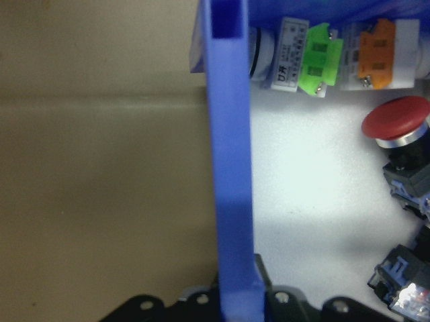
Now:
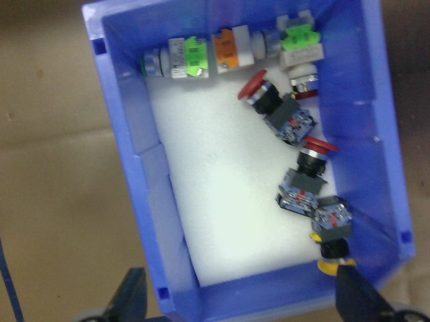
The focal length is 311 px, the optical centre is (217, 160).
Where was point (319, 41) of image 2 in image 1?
out of view
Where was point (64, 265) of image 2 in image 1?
[45, 266]
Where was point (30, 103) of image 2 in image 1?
[26, 44]
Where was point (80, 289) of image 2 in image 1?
[62, 298]
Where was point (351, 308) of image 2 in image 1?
on the gripper
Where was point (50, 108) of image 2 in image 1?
[53, 55]
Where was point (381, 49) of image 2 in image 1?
out of view
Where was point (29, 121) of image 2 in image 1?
[21, 68]
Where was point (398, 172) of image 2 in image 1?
out of view
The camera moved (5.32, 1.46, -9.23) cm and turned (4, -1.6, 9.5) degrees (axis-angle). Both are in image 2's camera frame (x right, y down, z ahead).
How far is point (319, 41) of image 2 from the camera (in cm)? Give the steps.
Same point in image 1: out of view, so can't triangulate
Depth by eye ≈ 29.5 cm
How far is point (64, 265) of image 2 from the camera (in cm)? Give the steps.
Same point in image 1: (45, 266)
Lens distortion: small
With the camera's turn undone = (45, 266) rotated by (-4, 1.6, -9.5) degrees = (73, 316)
Parallax in y = 316 - 265 = 51 px
Pixels from centre = 316 - 160 = 156 px
Depth = (focal length · move down - pixels from centre · move ahead) / parallax = (311 · 1.46 - 156 · (-9.23)) / 51 = (454.06 - (-1439.88)) / 51 = 1893.94 / 51 = 37.1 cm
